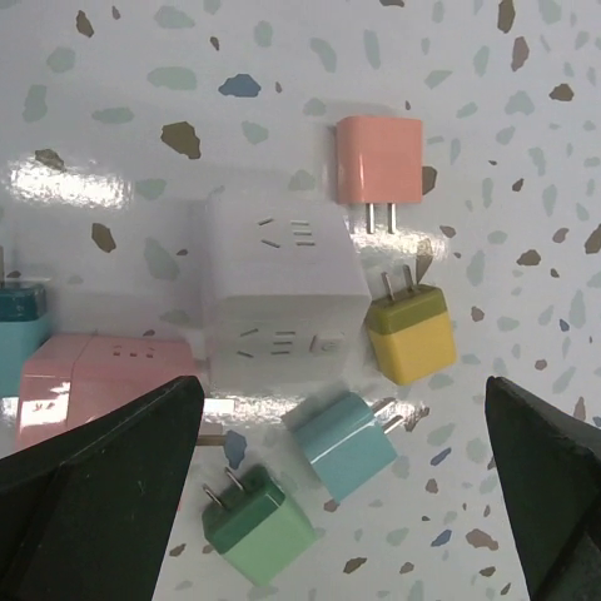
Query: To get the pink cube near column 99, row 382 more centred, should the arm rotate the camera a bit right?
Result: no
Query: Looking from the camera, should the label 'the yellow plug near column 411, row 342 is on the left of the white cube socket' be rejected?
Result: yes
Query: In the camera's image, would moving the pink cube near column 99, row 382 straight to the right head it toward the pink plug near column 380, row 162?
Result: yes
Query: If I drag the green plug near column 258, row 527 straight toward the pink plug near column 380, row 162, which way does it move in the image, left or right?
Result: right
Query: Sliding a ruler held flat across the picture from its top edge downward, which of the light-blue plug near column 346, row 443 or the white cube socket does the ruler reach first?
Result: the white cube socket
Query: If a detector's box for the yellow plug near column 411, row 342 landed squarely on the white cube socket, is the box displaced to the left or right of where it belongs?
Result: left
